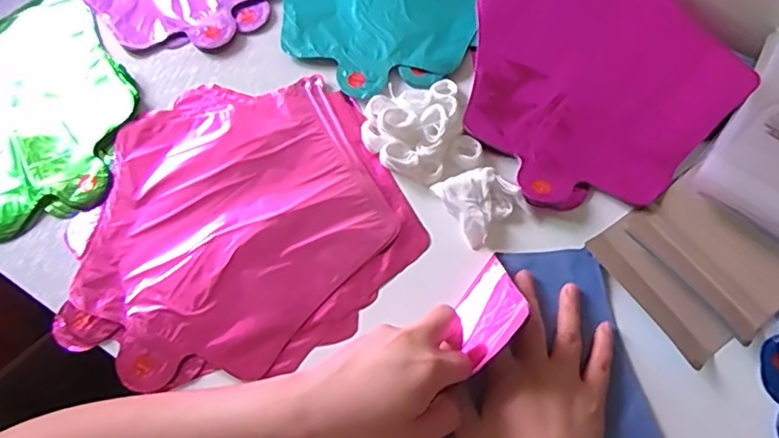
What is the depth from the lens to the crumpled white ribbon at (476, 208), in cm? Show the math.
Edges: (435, 183), (480, 248)
Actual size parallel to the image plane: about 6.2 cm
Apparent size = sqrt((480 - 435)^2 + (248 - 183)^2) = 79 px
Focal length: about 570 px
Distance from the camera = focal length * actual size / apparent size = 570 * 6.2 / 79 = 44.7 cm
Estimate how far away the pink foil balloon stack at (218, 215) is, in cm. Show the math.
Edges: (85, 243), (428, 243)
Actual size parallel to the image plane: about 26.9 cm
Apparent size = 428 - 85 = 343 px
Distance from the camera = focal length * actual size / apparent size = 570 * 26.9 / 343 = 44.7 cm
